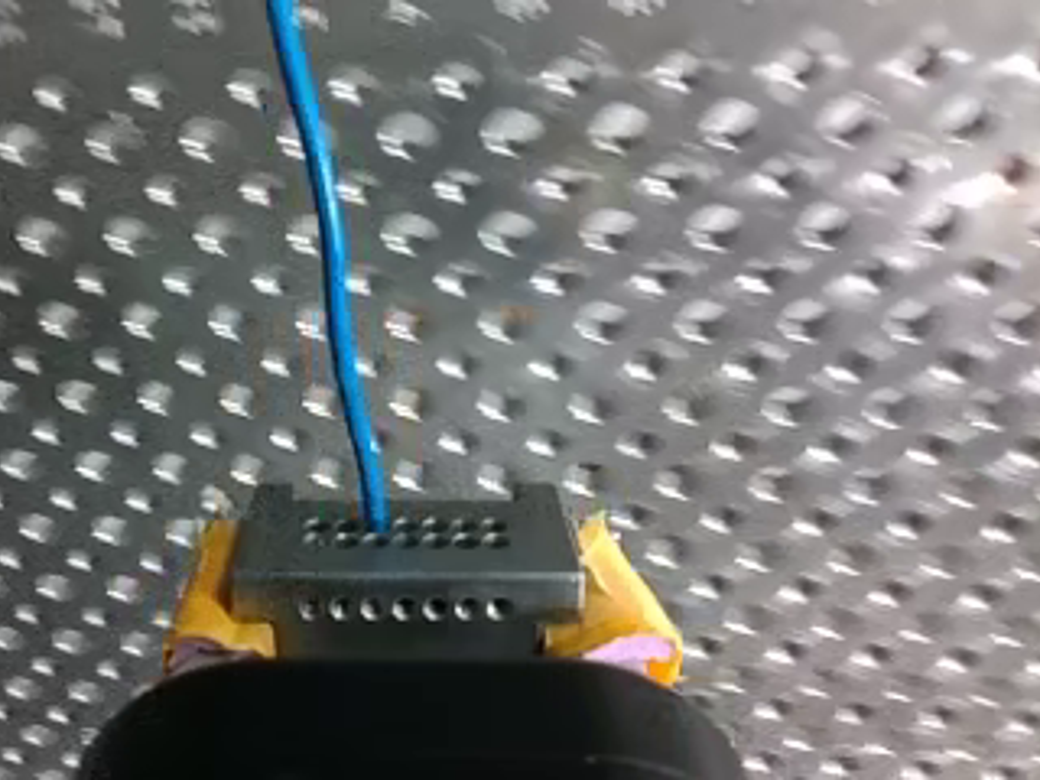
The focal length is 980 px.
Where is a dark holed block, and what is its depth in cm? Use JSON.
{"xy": [446, 586], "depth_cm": 11.2}
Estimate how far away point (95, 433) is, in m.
0.238
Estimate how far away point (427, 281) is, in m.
0.205
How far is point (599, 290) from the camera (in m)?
0.201
